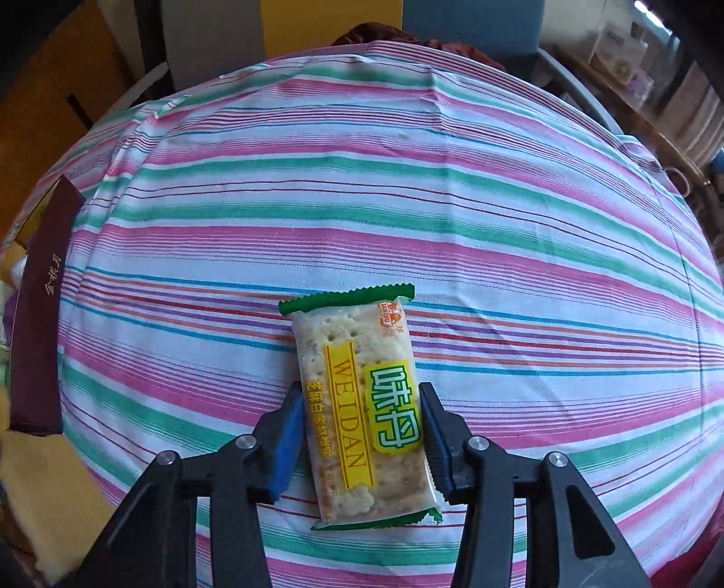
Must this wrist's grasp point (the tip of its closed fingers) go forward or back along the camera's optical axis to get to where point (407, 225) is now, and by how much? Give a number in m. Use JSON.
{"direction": "forward", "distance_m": 0.024}

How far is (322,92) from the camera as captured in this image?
0.197 m

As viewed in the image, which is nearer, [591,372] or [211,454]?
[211,454]

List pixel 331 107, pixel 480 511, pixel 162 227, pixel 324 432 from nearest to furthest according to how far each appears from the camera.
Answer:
1. pixel 480 511
2. pixel 324 432
3. pixel 162 227
4. pixel 331 107

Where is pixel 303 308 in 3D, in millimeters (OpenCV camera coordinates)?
(-25, -4, 121)

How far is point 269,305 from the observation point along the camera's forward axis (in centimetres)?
13.8

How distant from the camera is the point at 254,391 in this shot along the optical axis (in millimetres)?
124

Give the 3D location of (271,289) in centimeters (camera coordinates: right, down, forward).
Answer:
(-4.7, -1.4, 14.1)

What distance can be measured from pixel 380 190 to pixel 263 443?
0.151 metres

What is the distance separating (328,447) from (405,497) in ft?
0.120

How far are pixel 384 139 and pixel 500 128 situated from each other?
11.4 centimetres

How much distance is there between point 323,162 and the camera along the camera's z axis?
169mm

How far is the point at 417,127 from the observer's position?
0.595 feet

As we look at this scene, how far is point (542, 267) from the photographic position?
14.5 cm

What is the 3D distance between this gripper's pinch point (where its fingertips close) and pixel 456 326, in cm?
5.7

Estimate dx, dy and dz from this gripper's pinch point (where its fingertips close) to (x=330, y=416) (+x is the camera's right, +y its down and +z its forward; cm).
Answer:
(-1.3, 0.3, -2.5)

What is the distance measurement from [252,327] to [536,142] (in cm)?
28.2

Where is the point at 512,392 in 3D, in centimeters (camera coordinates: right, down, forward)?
(7.7, 3.9, 12.2)

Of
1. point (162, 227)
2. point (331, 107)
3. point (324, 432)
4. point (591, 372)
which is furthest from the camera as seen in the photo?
point (331, 107)

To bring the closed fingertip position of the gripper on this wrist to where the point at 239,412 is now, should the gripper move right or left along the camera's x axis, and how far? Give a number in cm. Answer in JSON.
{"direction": "left", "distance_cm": 6.0}

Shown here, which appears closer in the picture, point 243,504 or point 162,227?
point 243,504

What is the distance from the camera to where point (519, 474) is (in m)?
0.067

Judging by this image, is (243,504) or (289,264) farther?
(289,264)

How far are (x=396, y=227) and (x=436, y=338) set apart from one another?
2.64 inches

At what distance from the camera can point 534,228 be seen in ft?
0.502

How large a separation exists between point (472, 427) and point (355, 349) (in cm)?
6.8

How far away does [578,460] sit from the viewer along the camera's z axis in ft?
0.349
